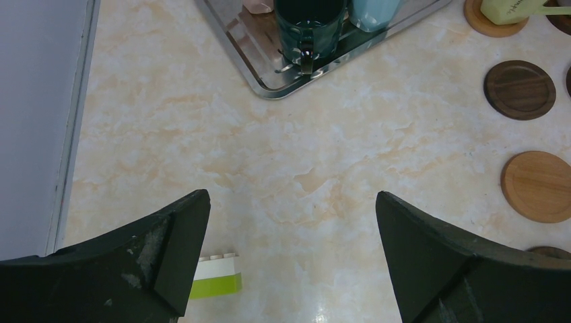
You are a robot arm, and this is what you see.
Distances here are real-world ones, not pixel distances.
I want to know how far the spot at (x=340, y=160) is from the spot at (x=147, y=286). A rough figure will do. Reply in plain English.
Roughly 32 centimeters in a straight line.
Which sits closer to the camera, the spot at (x=340, y=160) or the spot at (x=486, y=245), in this frame? Reply in plain English.
The spot at (x=486, y=245) is closer.
Please tell me the depth of the spot at (x=496, y=267) as seen from the camera. A rough figure will do. Reply in plain English.
It's roughly 6 centimeters from the lens.
